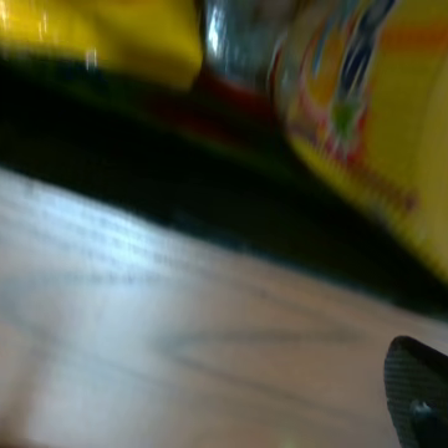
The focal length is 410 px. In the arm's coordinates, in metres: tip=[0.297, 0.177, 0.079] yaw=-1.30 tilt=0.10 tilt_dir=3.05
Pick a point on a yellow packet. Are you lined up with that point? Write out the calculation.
Yellow packet: pixel (133, 36)
Where the gripper would land: (193, 195)
Error right in the image ≈ -0.014 m
Error up in the image ≈ 0.068 m
Image right, in the arm's axes = (cos(yaw), sin(yaw)) = (cos(-1.30), sin(-1.30)) = (0.267, -0.964)
Image up, in the arm's axes = (-sin(yaw), cos(yaw)) = (0.964, 0.267)
Move = error right · image right + error up · image up = -0.014 · (0.267, -0.964) + 0.068 · (0.964, 0.267) = (0.062, 0.032) m
Target = tip + move = (0.297, 0.177) + (0.062, 0.032) = (0.359, 0.209) m
Distance to move = √(0.062² + 0.032²) = 0.070 m
Lined up (within 0.02 m)? 0.070 ≥ 0.02, so no
